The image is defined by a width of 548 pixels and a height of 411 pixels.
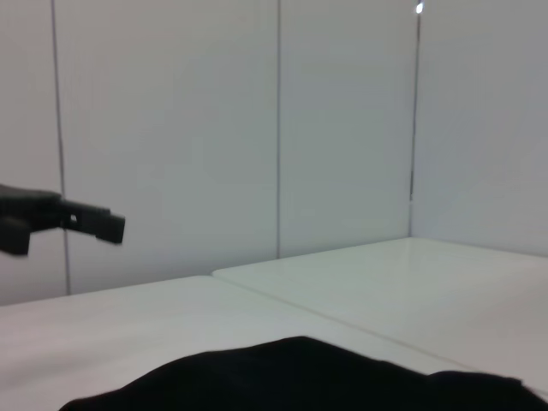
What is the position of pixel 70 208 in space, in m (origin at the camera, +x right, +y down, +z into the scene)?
(-0.199, 0.002, 0.499)

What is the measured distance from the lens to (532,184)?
1065mm

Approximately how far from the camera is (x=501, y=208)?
112.0 centimetres

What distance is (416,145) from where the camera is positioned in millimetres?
1262

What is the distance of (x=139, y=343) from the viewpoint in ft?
1.90

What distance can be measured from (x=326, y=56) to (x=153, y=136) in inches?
16.33

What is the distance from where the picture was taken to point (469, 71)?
1147 mm

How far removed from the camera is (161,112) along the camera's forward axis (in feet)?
2.87

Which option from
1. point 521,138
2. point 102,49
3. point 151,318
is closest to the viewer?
point 151,318

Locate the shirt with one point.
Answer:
(300,377)

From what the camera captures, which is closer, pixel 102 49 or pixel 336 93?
pixel 102 49

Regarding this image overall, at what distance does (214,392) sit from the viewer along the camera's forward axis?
443mm

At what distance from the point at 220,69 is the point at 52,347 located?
0.56 metres

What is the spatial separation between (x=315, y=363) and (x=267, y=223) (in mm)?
538

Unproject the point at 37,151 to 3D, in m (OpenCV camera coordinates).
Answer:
(-0.357, -0.080, 0.771)

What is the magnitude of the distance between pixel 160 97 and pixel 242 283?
340mm

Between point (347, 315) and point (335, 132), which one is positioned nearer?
point (347, 315)

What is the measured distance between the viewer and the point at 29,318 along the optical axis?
0.67 m
